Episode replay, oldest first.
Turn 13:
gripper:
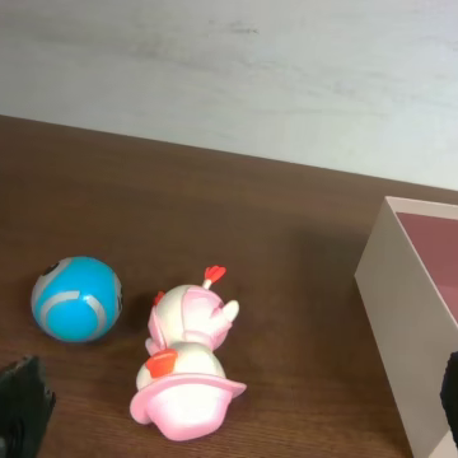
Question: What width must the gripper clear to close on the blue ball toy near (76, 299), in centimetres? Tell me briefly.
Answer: 5.6 centimeters

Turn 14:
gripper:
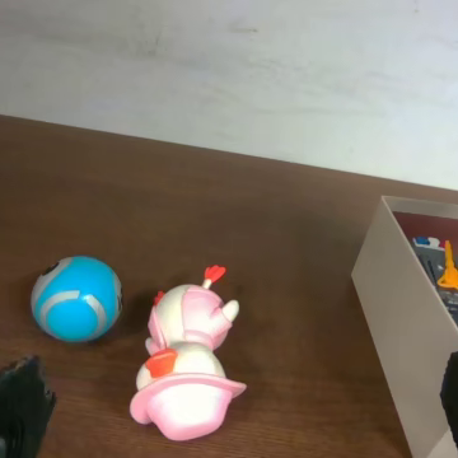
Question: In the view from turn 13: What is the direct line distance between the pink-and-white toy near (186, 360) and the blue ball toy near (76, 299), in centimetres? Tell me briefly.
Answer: ~8.4 centimeters

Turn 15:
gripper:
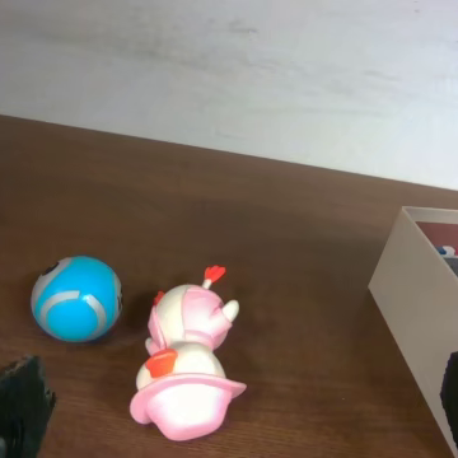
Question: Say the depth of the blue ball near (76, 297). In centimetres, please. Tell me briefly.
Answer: 26.4 centimeters from the camera.

